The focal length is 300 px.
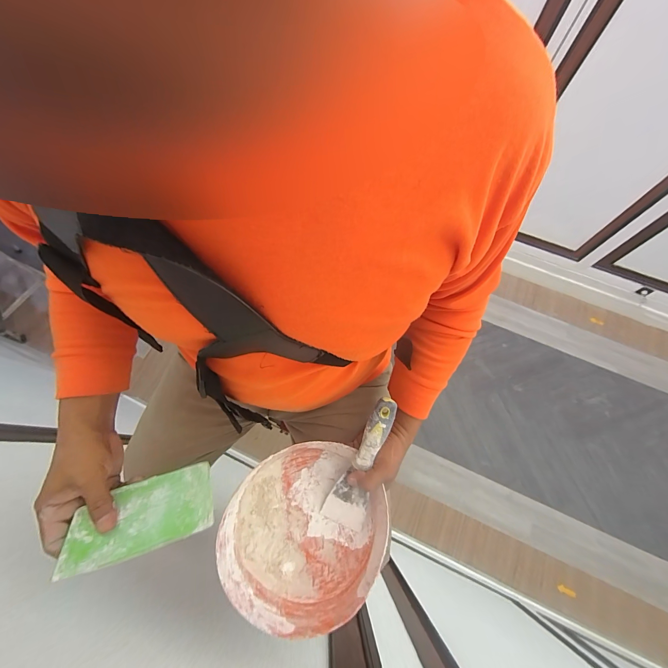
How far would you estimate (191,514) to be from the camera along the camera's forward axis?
35.4cm

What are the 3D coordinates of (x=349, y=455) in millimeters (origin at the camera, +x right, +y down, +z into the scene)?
(23, 181, 451)

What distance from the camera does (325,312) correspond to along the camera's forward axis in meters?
0.229

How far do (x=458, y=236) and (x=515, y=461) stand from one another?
7.989 ft

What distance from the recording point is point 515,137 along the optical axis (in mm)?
180

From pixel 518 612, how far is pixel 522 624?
1.96 inches

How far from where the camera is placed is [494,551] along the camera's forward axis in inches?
76.34

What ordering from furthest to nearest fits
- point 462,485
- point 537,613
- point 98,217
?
point 462,485 > point 537,613 > point 98,217

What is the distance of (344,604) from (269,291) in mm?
394

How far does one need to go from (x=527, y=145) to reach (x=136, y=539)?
498 mm

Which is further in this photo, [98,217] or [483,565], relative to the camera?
[483,565]

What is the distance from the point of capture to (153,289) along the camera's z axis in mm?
231

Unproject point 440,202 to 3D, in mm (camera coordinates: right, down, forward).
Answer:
(67, -83, 190)

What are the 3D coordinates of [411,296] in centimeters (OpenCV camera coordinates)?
(6.0, -3.0, 23.6)

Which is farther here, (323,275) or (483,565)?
(483,565)

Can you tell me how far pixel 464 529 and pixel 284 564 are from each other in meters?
2.138

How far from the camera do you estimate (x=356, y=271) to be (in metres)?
0.207

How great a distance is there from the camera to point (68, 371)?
0.375 m

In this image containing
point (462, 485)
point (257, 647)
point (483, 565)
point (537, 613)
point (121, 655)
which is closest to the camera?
point (121, 655)

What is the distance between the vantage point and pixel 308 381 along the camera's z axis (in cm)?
35.5

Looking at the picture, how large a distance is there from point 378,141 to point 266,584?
19.77 inches
